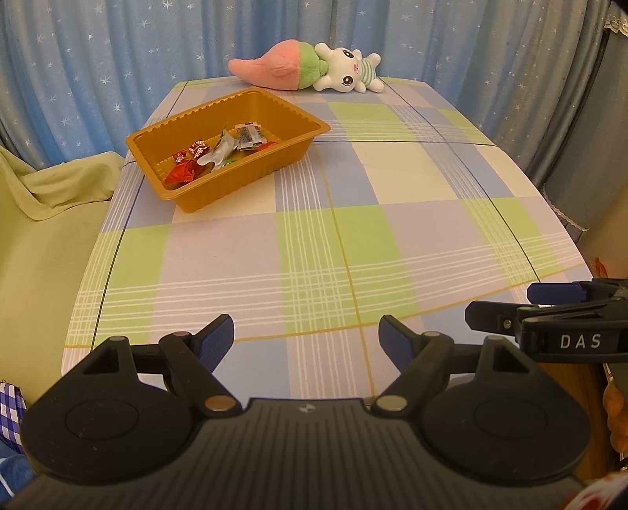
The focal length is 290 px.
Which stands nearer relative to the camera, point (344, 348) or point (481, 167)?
point (344, 348)

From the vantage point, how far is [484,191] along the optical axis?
453mm

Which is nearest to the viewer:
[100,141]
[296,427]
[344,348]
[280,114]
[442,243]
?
[296,427]

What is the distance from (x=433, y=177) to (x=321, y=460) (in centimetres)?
50.1

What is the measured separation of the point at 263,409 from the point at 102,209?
3.584 feet

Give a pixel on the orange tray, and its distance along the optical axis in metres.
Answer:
(239, 182), 0.405 metres

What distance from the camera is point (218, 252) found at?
13.64 inches

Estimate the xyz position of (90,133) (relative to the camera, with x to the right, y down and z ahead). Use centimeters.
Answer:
(-84.5, -44.9, 84.9)

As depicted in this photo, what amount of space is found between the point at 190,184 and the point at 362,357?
27.4 centimetres

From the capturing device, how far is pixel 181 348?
0.278 ft

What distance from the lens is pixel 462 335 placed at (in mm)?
286

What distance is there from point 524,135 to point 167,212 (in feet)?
5.026

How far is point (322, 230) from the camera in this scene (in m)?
0.376

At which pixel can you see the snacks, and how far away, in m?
(219, 151), 0.435 m

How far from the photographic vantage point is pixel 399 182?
0.448 metres

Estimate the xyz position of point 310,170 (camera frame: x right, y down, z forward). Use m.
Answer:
(0.006, -0.123, 0.454)

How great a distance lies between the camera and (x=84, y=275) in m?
0.309

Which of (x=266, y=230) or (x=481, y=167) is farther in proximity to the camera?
(x=481, y=167)

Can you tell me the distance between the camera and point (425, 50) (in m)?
0.750
